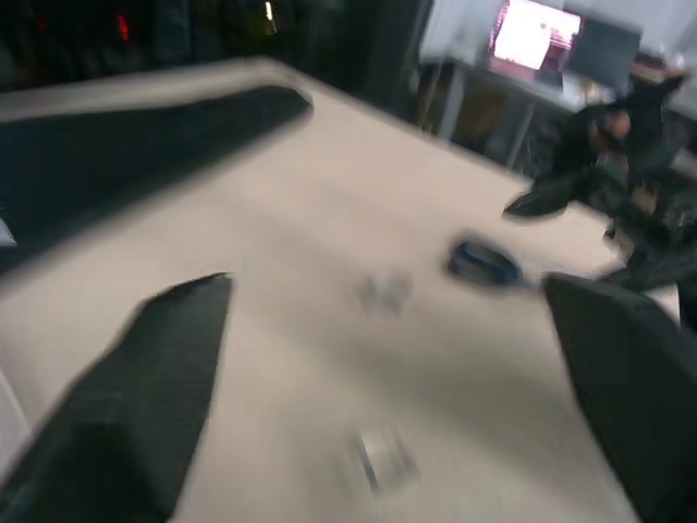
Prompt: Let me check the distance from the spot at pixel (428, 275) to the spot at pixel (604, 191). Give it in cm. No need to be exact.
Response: They're about 18 centimeters apart.

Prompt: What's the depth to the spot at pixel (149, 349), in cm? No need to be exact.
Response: Its depth is about 7 centimeters.

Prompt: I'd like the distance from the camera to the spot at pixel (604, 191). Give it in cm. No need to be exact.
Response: Its depth is about 27 centimeters.

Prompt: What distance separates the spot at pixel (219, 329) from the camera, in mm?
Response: I'd say 91 millimeters.

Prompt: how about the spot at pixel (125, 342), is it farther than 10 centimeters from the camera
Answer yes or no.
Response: no

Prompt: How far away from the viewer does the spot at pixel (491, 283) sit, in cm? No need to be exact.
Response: I'd say 42 centimeters.

